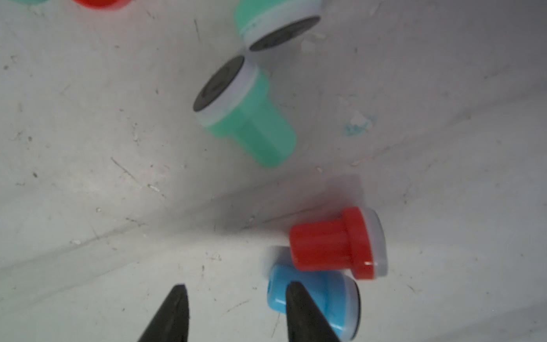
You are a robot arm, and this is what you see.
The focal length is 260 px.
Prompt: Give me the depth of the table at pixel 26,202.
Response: That's 0.101m.

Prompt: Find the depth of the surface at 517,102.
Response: Maybe 0.121m.

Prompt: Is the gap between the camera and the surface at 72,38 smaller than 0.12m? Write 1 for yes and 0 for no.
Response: 1

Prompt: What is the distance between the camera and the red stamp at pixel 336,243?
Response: 0.112m from the camera.

